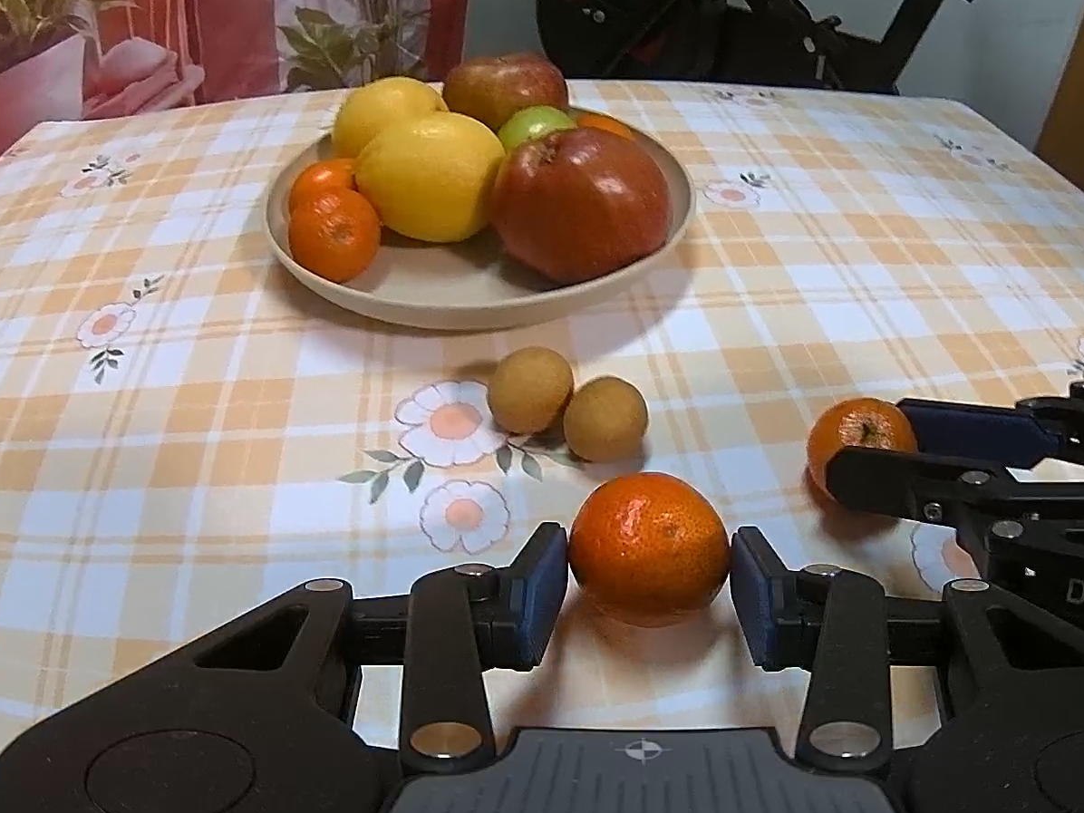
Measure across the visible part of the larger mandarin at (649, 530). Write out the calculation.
True span ≈ 3.6 cm
Endpoints: (649, 472), (649, 626)
Apparent span = 626 − 472 = 154 px
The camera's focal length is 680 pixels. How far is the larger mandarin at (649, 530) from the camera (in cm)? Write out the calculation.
Depth = focal length × true span ÷ apparent span = 680 × 3.6 ÷ 154 = 15.9 cm
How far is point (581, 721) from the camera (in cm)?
15.6
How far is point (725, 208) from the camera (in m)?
0.35
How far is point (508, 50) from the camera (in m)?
1.49
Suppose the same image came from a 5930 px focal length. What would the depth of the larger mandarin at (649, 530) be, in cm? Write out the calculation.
Depth = focal length × true span ÷ apparent span = 5930 × 3.6 ÷ 154 = 138.6 cm
